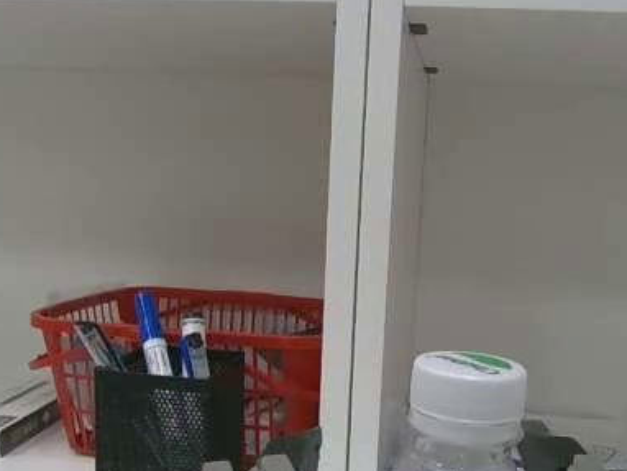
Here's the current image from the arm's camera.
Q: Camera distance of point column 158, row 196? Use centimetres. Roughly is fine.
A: 67 centimetres
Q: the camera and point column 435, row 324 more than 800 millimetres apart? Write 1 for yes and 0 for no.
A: 0
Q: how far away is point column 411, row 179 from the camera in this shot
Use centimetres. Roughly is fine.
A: 49 centimetres
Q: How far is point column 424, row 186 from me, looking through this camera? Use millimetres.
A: 611 millimetres
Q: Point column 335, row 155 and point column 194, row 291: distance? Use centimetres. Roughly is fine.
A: 32 centimetres
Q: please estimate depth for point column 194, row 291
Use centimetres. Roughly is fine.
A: 66 centimetres
